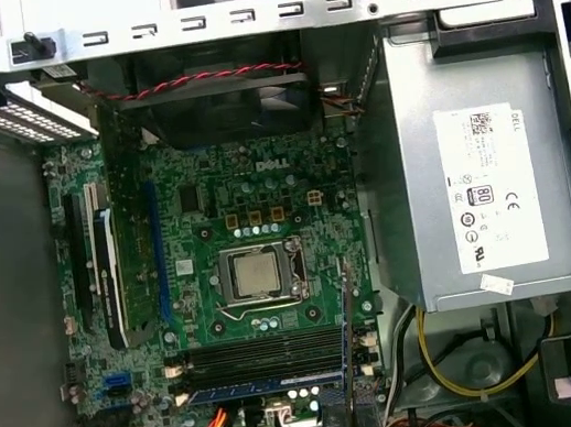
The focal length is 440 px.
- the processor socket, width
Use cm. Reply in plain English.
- My estimate is 6.4 cm.
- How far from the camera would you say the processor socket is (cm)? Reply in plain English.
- Depth: 33.7 cm.
